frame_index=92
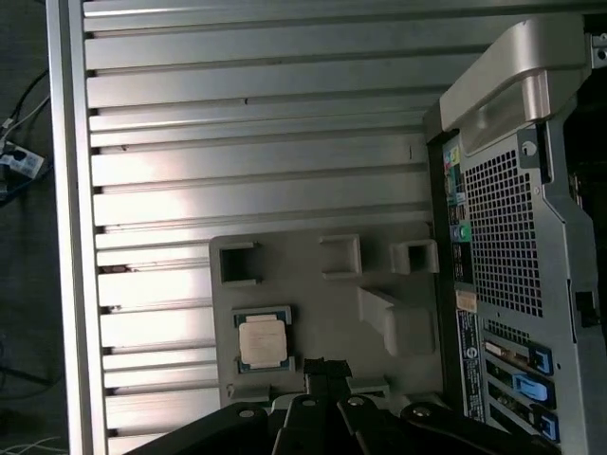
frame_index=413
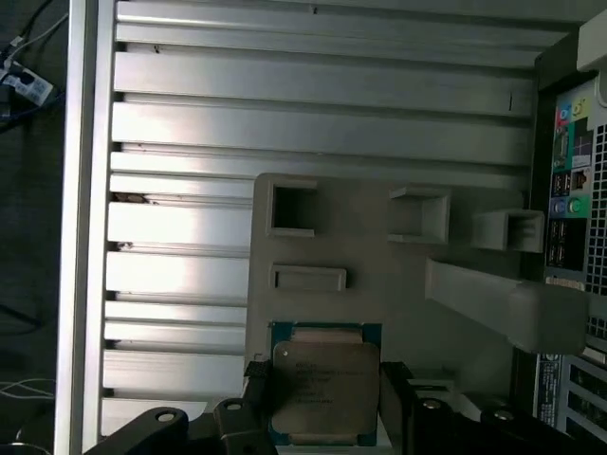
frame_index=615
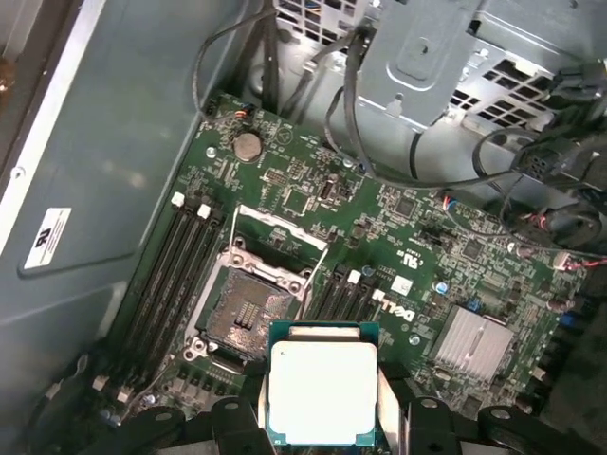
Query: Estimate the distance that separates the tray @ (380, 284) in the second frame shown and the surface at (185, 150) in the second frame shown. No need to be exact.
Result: Approximately 19 cm
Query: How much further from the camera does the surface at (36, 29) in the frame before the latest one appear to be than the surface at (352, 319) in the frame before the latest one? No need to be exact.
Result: Approximately 78 cm
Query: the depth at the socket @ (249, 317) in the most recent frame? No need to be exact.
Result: Approximately 28 cm
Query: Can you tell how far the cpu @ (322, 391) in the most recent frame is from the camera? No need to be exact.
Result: Approximately 14 cm
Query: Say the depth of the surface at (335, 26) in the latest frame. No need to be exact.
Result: Approximately 24 cm
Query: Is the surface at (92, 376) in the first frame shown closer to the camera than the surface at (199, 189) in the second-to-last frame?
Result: No
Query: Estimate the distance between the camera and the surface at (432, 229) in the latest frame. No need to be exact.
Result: Approximately 28 cm
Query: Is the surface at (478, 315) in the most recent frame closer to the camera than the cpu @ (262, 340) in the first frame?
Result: Yes
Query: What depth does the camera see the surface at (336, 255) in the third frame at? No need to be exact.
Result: Approximately 28 cm
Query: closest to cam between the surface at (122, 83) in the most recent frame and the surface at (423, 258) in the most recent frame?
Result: The surface at (122, 83) in the most recent frame
